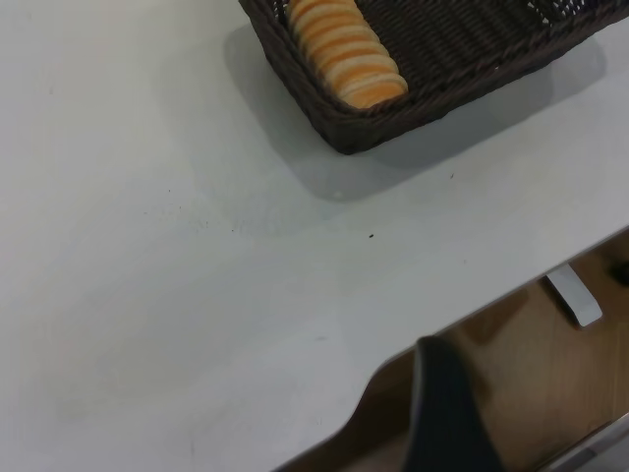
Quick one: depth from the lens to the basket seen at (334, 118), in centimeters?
around 39.6 centimeters

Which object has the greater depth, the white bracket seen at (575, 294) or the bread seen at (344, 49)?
the white bracket

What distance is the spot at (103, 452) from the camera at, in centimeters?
around 39.6 centimeters

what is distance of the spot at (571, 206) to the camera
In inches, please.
around 19.2 inches

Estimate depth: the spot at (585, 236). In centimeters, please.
around 47.7 centimeters

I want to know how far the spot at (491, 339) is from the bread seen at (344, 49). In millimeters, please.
around 1000 millimeters

